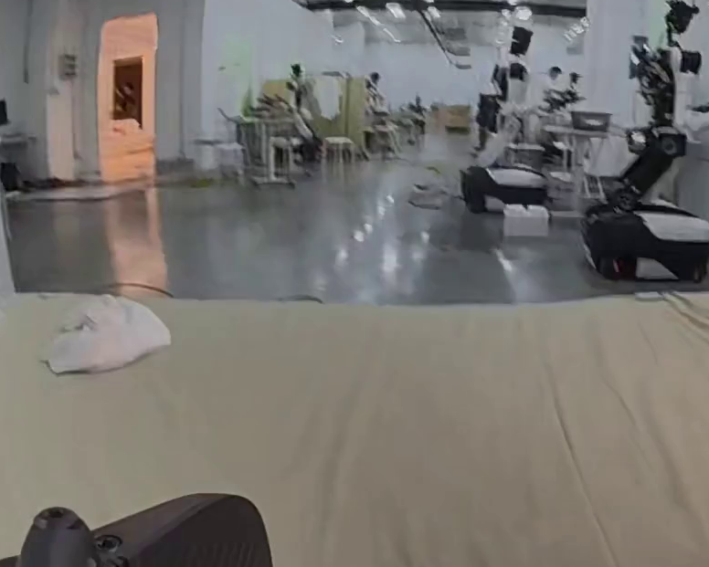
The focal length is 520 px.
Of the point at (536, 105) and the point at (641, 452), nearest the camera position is the point at (641, 452).
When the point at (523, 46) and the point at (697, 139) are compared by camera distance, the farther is the point at (523, 46).
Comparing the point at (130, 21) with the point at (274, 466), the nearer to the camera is the point at (274, 466).
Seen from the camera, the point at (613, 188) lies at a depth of 2.5 m.
